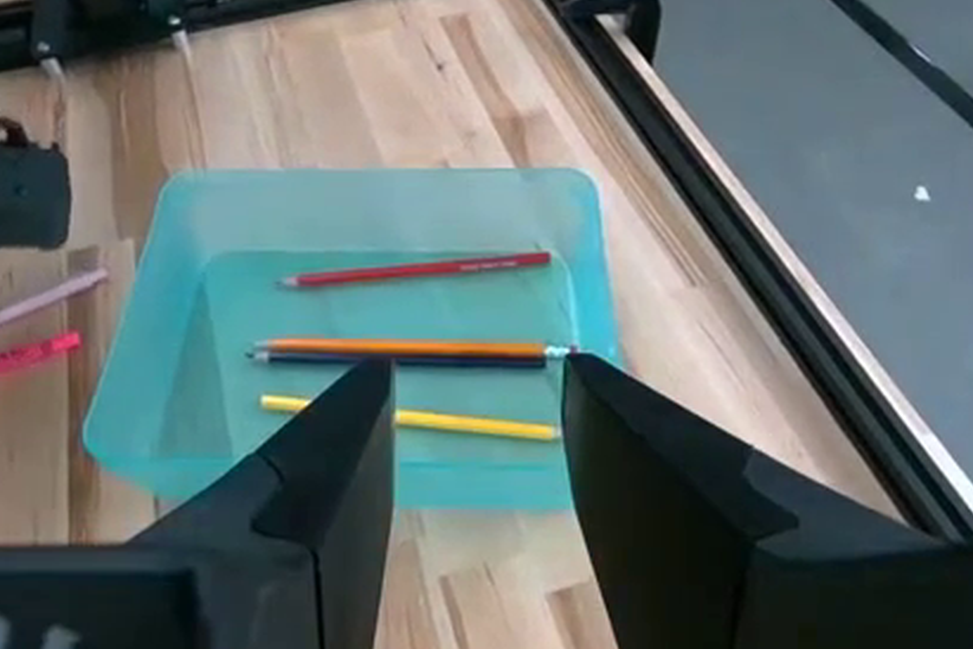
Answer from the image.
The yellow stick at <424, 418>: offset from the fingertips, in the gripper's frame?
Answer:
0.7 cm left, 17.9 cm down and 27.2 cm forward.
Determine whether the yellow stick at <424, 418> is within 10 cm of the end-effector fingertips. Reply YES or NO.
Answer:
NO.
